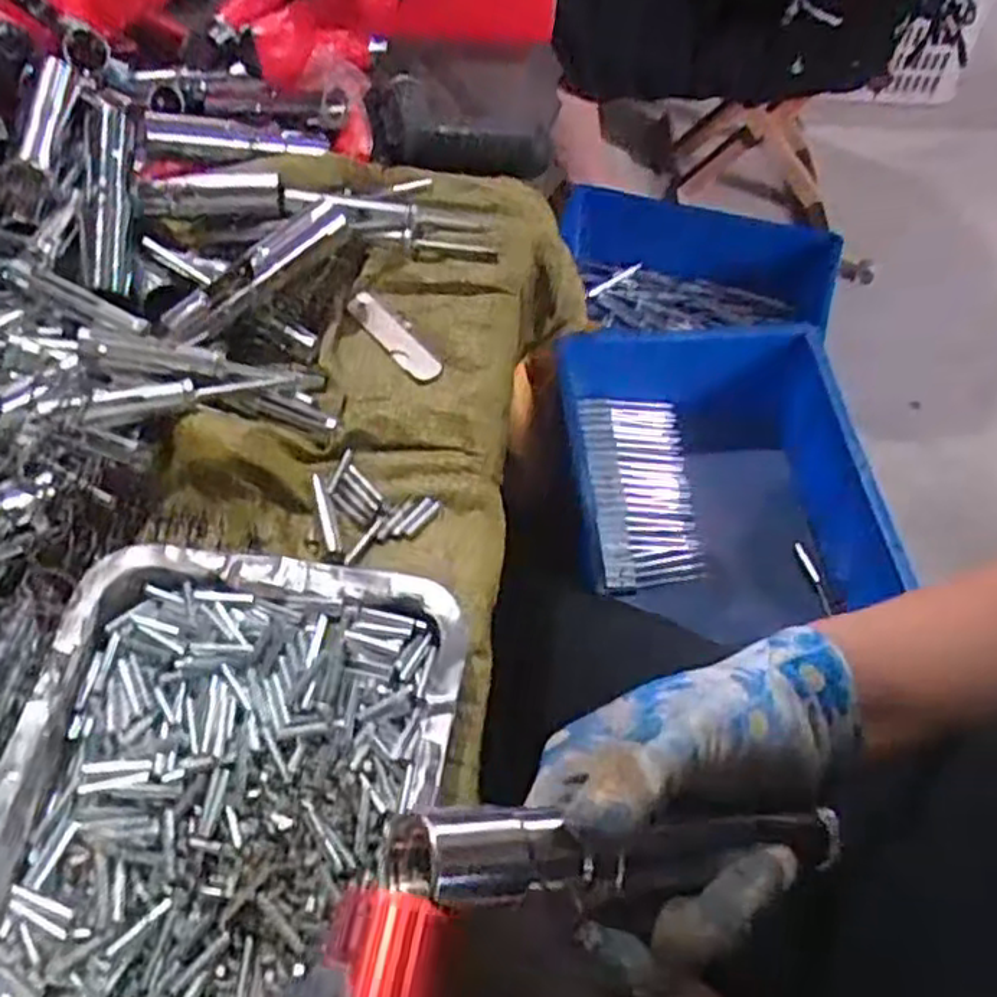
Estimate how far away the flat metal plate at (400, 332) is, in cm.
53.4
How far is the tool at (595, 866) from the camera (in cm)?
26.9
